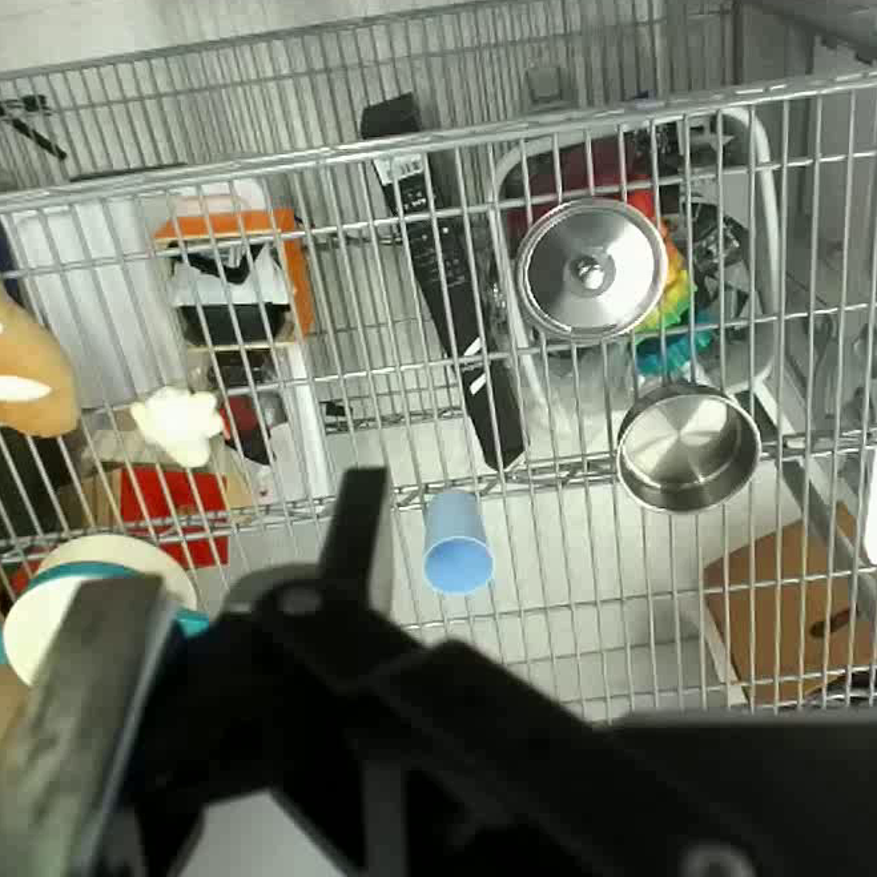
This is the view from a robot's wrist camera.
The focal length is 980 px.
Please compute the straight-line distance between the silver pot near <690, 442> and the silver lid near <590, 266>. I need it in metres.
0.147 metres
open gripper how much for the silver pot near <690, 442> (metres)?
0.097 metres
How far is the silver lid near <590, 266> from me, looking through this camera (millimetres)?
615 millimetres
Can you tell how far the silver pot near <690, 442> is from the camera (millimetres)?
671 millimetres
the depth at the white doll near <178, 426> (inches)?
24.4 inches
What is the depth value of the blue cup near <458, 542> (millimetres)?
653 millimetres
